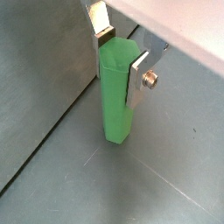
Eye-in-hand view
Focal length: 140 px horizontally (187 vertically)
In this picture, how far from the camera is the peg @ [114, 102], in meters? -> approximately 0.147m
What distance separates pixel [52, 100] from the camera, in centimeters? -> approximately 20.5cm
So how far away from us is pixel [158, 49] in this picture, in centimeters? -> approximately 9.8cm
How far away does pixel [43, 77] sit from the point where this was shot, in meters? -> approximately 0.199m
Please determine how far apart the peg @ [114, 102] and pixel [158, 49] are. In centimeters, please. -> approximately 6.3cm
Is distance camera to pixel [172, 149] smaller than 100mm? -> no
